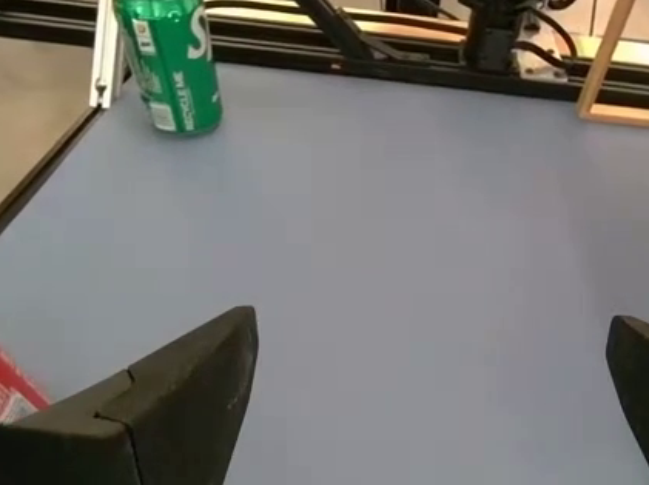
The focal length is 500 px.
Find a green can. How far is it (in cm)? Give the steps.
Position in the image: (161, 11)
Edge pixels: (126, 59), (210, 44)
Size in pixels = √((210 - 126)² + (59 - 44)²) = 85 px
True size ≈ 6.5 cm
Distance = focal length · true size / size in pixels = 500 · 6.5 / 85 = 38.2 cm
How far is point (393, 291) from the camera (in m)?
0.34
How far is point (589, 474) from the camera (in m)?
0.27
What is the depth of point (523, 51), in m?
0.57
